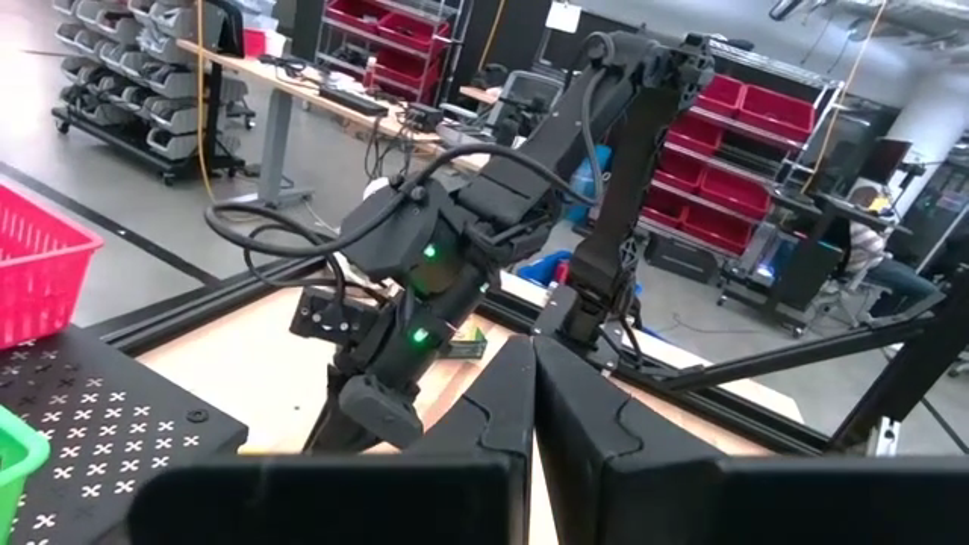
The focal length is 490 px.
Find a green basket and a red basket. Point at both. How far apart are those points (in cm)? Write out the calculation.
Green basket: at (24, 447), depth ≈ 14.8 cm
Red basket: at (775, 112), depth ≈ 372.2 cm
Gap across the image ≈ 268.3 cm
Depth gap = 372.2 − 14.8 = 357.4 cm
Straight-line distance = √(gap across the image² + depth gap²) = √(268.3² + 357.4²) = 446.9 cm
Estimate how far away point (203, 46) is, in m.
2.177
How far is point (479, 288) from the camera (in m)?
0.361
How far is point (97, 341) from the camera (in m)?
0.268
